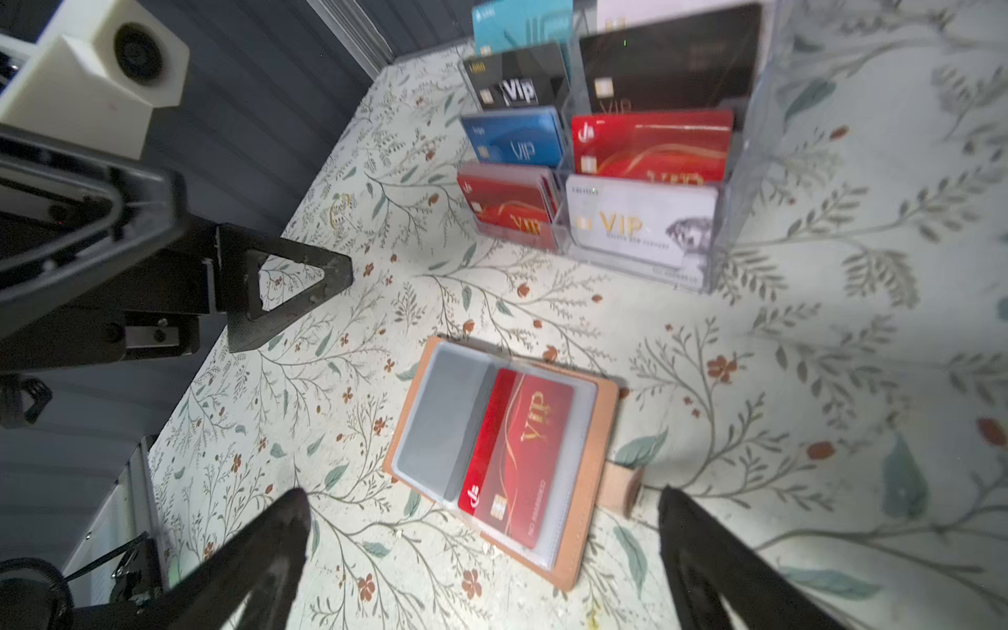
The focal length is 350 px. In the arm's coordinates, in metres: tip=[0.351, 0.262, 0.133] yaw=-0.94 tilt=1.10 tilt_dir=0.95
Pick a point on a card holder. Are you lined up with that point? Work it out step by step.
Card holder: at (599, 453)
Going straight down, the gripper lands at: (605, 520)
Offset right in the picture ≈ 0.004 m
Offset up in the picture ≈ 0.031 m
Picture right, in the arm's axes = (cos(yaw), sin(yaw)) = (cos(-0.94), sin(-0.94)) = (0.590, -0.808)
Picture up, in the arm's axes = (-sin(yaw), cos(yaw)) = (0.808, 0.590)
Move = offset right · picture right + offset up · picture up = 0.004 · (0.590, -0.808) + 0.031 · (0.808, 0.590) = (0.027, 0.015) m
New position = tip + move = (0.351, 0.262) + (0.027, 0.015) = (0.378, 0.277) m
Distance to move = √(0.027² + 0.015²) = 0.031 m
Lined up (within 0.02 m)? 0.031 ≥ 0.02, so no
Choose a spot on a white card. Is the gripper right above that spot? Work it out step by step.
White card: at (638, 229)
Going straight down, the gripper lands at: (605, 520)
Offset right in the picture ≈ 0.053 m
Offset up in the picture ≈ 0.138 m
Picture right, in the arm's axes = (cos(yaw), sin(yaw)) = (cos(-0.94), sin(-0.94)) = (0.590, -0.808)
Picture up, in the arm's axes = (-sin(yaw), cos(yaw)) = (0.808, 0.590)
Move = offset right · picture right + offset up · picture up = 0.053 · (0.590, -0.808) + 0.138 · (0.808, 0.590) = (0.143, 0.039) m
New position = tip + move = (0.351, 0.262) + (0.143, 0.039) = (0.494, 0.301) m
Distance to move = √(0.143² + 0.039²) = 0.148 m
Lined up (within 0.02 m)? 0.148 ≥ 0.02, so no
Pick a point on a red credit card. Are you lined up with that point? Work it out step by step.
Red credit card: at (524, 453)
Going straight down, the gripper lands at: (605, 520)
Offset right in the picture ≈ -0.040 m
Offset up in the picture ≈ 0.034 m
Picture right, in the arm's axes = (cos(yaw), sin(yaw)) = (cos(-0.94), sin(-0.94)) = (0.590, -0.808)
Picture up, in the arm's axes = (-sin(yaw), cos(yaw)) = (0.808, 0.590)
Move = offset right · picture right + offset up · picture up = -0.040 · (0.590, -0.808) + 0.034 · (0.808, 0.590) = (0.004, 0.052) m
New position = tip + move = (0.351, 0.262) + (0.004, 0.052) = (0.355, 0.314) m
Distance to move = √(0.004² + 0.052²) = 0.052 m
Lined up (within 0.02 m)? 0.052 ≥ 0.02, so no
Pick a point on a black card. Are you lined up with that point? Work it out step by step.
Black card: at (515, 82)
Going straight down, the gripper lands at: (605, 520)
Offset right in the picture ≈ 0.004 m
Offset up in the picture ≈ 0.247 m
Picture right, in the arm's axes = (cos(yaw), sin(yaw)) = (cos(-0.94), sin(-0.94)) = (0.590, -0.808)
Picture up, in the arm's axes = (-sin(yaw), cos(yaw)) = (0.808, 0.590)
Move = offset right · picture right + offset up · picture up = 0.004 · (0.590, -0.808) + 0.247 · (0.808, 0.590) = (0.202, 0.142) m
New position = tip + move = (0.351, 0.262) + (0.202, 0.142) = (0.553, 0.404) m
Distance to move = √(0.202² + 0.142²) = 0.247 m
Lined up (within 0.02 m)? 0.247 ≥ 0.02, so no
